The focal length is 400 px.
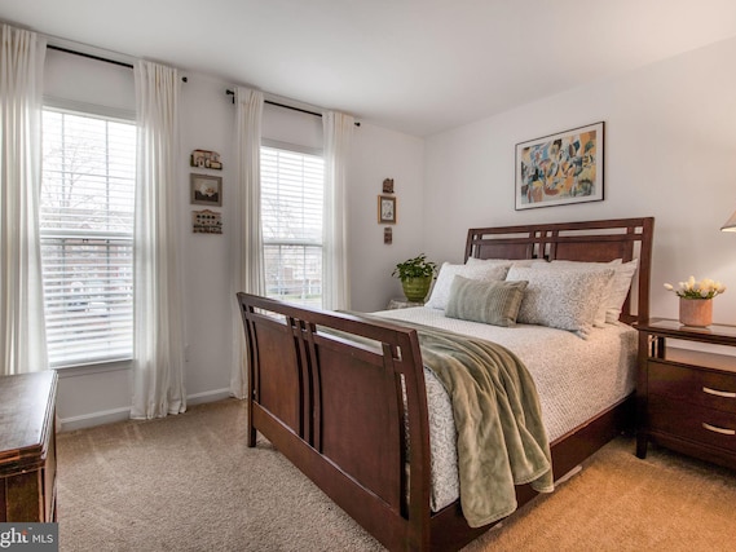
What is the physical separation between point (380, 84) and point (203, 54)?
4.23 ft

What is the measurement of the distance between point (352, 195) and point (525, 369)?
2768mm

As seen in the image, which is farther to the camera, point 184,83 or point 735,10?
point 184,83

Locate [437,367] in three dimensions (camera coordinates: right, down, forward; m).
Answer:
(0.26, 0.34, 1.45)

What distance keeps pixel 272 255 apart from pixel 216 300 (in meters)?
0.60

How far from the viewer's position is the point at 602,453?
7.62 feet

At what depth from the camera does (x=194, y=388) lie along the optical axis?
127 inches

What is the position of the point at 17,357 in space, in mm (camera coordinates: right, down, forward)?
(-2113, 493, 2503)

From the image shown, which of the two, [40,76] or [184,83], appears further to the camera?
[184,83]

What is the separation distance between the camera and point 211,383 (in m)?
3.29

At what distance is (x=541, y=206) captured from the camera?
11.1 ft

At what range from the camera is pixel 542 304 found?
8.05 ft

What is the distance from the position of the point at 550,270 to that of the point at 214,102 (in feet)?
9.35

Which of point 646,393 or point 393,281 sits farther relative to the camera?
point 393,281

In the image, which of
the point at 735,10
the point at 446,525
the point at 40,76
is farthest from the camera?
the point at 40,76

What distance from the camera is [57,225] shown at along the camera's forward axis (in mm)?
2709

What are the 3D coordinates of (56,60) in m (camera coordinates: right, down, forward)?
(-2.02, -1.40, 2.69)

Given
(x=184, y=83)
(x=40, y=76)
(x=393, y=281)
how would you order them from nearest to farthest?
1. (x=40, y=76)
2. (x=184, y=83)
3. (x=393, y=281)

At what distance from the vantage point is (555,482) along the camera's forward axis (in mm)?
1923

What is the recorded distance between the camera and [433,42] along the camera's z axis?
2.53 m

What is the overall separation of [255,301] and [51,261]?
1523 millimetres

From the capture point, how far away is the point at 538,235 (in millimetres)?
3326

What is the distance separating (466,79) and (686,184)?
1.70 meters
